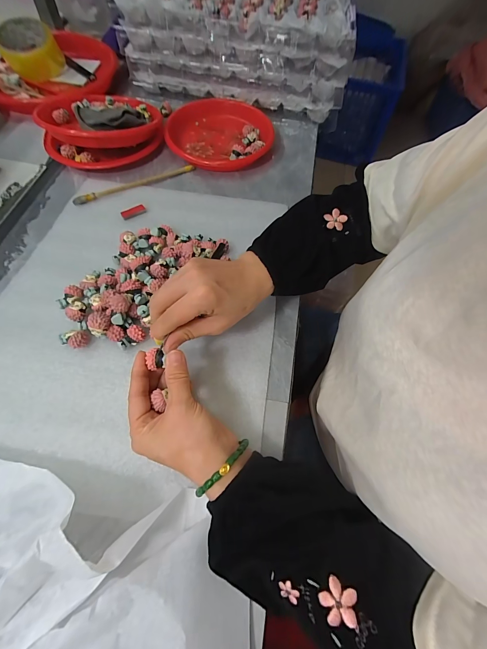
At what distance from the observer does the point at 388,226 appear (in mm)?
299

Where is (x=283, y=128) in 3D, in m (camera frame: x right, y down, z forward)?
(0.078, -0.380, 0.529)

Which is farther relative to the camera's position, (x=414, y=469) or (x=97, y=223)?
(x=97, y=223)

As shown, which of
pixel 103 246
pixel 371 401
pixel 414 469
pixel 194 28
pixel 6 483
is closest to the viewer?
pixel 414 469

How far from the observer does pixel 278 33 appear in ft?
1.393

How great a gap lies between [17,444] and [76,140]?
15.47 inches

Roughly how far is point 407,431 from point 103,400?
0.278 metres

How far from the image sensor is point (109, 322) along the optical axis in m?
0.317

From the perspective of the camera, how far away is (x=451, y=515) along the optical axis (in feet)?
0.521

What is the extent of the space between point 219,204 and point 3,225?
0.967 ft

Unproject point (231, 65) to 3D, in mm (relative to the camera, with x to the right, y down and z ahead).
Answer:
(-20, -456, 479)

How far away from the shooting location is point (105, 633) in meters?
0.213

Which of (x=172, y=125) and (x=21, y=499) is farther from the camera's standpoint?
(x=172, y=125)

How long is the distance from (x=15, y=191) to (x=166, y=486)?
465 millimetres

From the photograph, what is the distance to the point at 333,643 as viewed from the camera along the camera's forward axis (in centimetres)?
19.6

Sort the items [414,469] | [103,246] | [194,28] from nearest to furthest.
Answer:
[414,469]
[103,246]
[194,28]

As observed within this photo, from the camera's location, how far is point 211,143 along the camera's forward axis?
48.4cm

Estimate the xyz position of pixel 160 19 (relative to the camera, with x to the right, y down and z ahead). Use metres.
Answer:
(-0.131, -0.492, 0.443)

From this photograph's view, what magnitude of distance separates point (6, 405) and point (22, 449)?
1.95 inches

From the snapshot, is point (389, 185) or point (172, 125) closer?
point (389, 185)

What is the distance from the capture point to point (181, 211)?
1.380 feet

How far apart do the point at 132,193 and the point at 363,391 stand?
40.8 centimetres

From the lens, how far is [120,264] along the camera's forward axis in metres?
0.368
